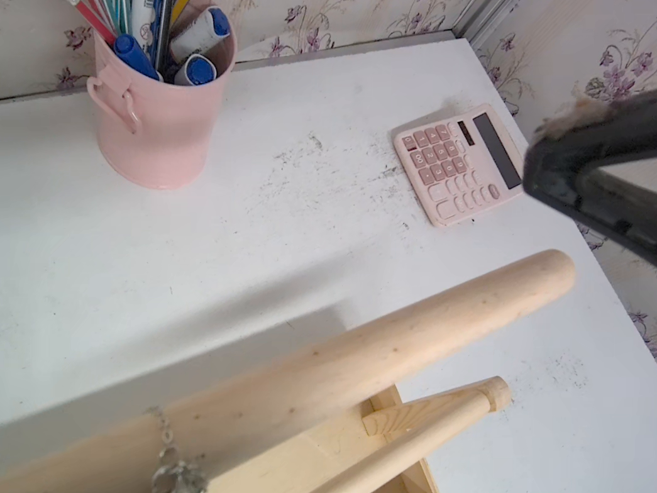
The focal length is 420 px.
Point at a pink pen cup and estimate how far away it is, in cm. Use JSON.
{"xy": [154, 119], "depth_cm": 29.2}
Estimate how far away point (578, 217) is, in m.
0.121
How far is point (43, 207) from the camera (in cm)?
32.7
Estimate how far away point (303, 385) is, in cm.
10.1
